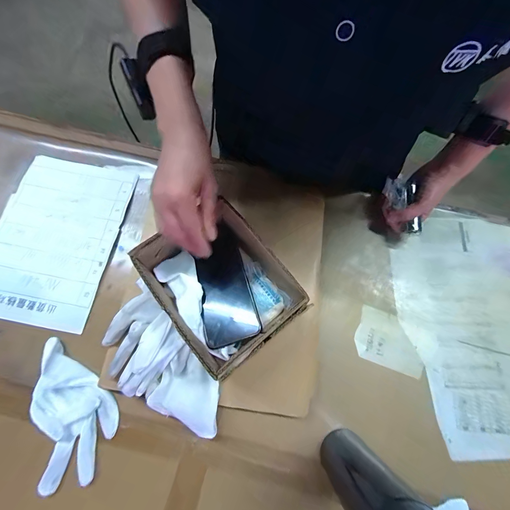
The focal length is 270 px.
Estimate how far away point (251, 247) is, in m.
0.333
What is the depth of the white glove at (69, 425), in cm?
38.1
